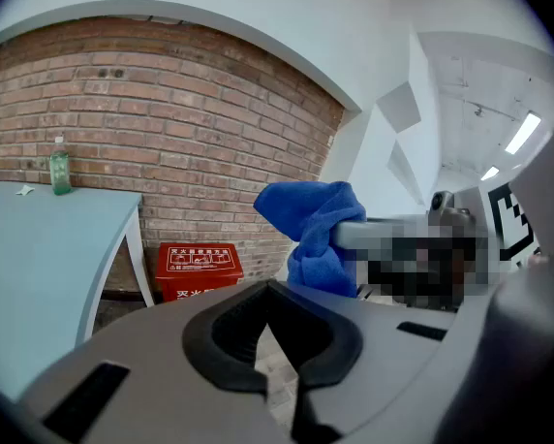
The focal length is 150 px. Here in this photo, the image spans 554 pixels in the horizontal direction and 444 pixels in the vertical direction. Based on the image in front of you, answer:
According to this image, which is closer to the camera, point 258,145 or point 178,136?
point 178,136

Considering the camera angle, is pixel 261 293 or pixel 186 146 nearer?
pixel 261 293

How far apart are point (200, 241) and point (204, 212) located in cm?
17.6

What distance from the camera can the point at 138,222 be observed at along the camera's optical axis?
0.50 m

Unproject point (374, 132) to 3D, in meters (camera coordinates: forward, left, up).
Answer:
(0.662, -0.560, 0.493)

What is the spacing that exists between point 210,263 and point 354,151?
0.92 metres

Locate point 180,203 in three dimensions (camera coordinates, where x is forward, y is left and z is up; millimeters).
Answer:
(562, 422, 78)

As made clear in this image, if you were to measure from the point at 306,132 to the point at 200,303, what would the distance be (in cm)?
82.8

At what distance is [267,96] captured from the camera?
501 millimetres

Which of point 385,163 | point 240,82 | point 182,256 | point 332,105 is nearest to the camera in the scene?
point 240,82

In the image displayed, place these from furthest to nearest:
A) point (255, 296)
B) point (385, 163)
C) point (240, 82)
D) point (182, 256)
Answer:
point (385, 163) → point (182, 256) → point (240, 82) → point (255, 296)

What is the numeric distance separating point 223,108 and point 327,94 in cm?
57.7

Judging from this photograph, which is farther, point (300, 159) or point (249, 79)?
point (300, 159)

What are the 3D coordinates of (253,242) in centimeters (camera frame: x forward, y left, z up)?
(90.4, 14.7, -13.1)

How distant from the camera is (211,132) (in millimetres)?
481

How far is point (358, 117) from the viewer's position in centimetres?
65.3

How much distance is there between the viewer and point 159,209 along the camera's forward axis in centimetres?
52.4

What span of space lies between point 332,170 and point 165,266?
3.207ft

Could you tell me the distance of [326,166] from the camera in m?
0.85

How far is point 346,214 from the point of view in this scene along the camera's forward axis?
11.8 centimetres

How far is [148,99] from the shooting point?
0.977 feet

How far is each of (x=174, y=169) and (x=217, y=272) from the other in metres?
0.46

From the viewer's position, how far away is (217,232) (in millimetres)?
736
